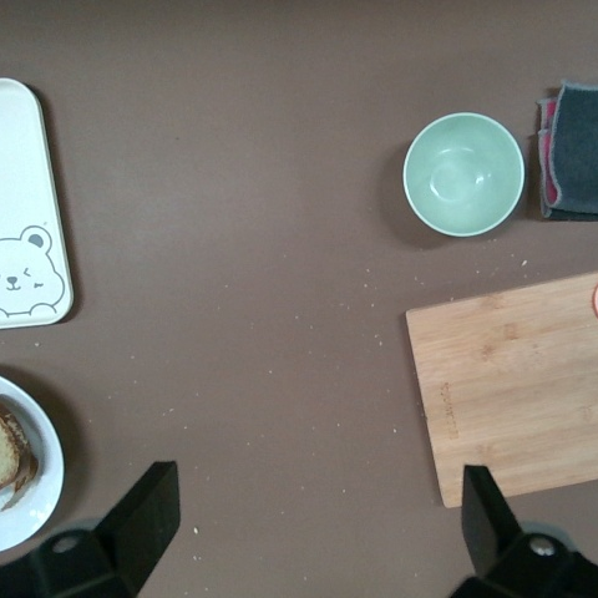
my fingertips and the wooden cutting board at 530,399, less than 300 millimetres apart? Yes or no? no
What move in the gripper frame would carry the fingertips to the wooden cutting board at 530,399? 210 millimetres to the right, then 95 millimetres down, then 369 millimetres forward
